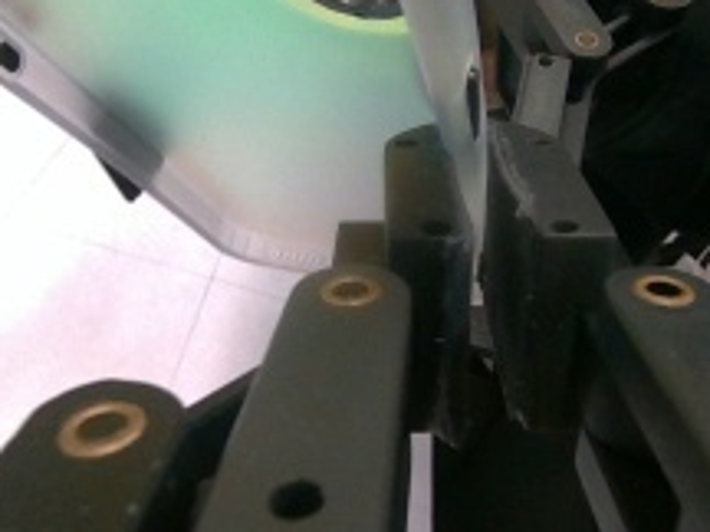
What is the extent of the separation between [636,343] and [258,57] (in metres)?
0.10

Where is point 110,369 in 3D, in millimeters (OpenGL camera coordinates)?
(-93, -39, -283)

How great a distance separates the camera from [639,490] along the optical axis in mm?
77

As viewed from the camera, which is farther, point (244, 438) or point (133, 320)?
point (133, 320)

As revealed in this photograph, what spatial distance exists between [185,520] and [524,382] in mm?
47

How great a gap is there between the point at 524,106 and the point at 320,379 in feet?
0.28

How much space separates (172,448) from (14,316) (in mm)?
253

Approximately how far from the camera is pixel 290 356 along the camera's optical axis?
0.237 ft

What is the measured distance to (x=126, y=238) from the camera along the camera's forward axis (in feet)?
1.11

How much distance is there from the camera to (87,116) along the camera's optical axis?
148mm

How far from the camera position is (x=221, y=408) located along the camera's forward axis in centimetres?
7.6

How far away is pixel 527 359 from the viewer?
3.57 inches

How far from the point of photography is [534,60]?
0.13 m

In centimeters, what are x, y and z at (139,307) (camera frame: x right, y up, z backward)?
(-9.0, -1.7, -31.0)

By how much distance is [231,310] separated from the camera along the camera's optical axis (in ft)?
1.06

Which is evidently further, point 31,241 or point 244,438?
point 31,241

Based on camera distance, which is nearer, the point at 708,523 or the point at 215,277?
the point at 708,523

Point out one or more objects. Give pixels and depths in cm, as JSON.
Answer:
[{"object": "case", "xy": [218, 50], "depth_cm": 14.5}]
